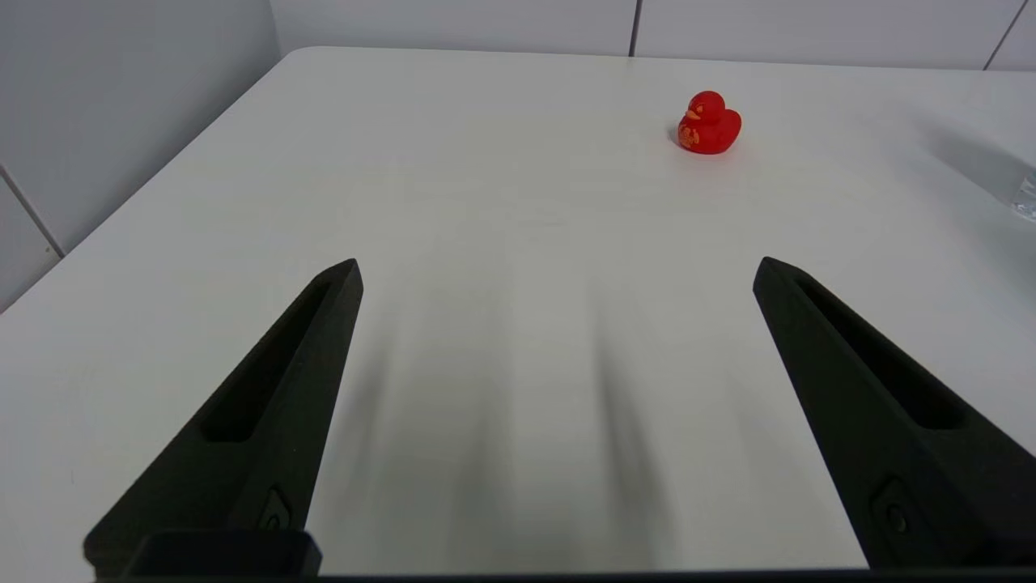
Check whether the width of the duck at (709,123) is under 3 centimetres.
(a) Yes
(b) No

b

